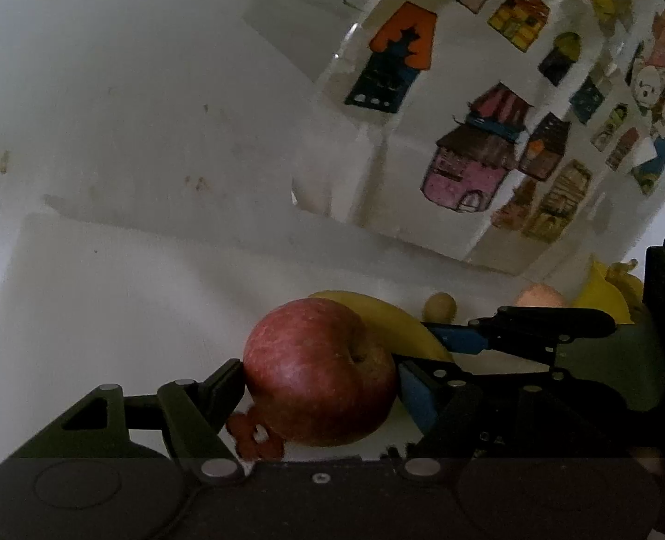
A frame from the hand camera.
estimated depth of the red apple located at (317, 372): 0.124 m
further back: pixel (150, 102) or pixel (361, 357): Pixel (150, 102)
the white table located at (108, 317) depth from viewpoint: 0.156 m
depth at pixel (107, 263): 0.177 m
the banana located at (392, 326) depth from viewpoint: 0.205 m
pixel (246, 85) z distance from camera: 0.178 m
